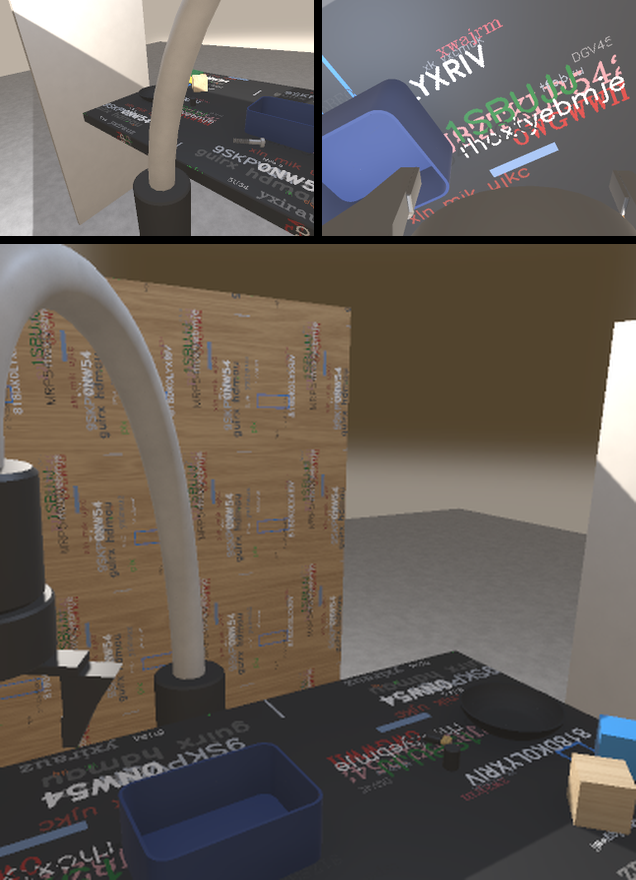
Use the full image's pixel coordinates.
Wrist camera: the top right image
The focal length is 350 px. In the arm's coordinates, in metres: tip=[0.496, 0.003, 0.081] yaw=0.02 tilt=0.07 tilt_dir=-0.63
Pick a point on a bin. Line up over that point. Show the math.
Bin: pixel (356, 155)
Where the gripper would land: (497, 53)
Offset right in the image ≈ -0.138 m
Offset up in the image ≈ -0.102 m
Image right, in the arm's axes = (cos(yaw), sin(yaw)) = (cos(0.02), sin(0.02)) = (1.000, 0.020)
Image up, in the arm's axes = (-sin(yaw), cos(yaw)) = (-0.020, 1.000)
Move = offset right × image right + offset up × image up = -0.138 × (1.000, 0.020) + (-0.102) × (-0.020, 1.000) = (-0.136, -0.105) m
Target = tip + move = (0.496, 0.003) + (-0.136, -0.105) = (0.360, -0.102) m
Length of the move = √((-0.136)² + (-0.105)²) = 0.172 m
Lined up already (within 0.02 m)? 0.172 ≥ 0.02, so no
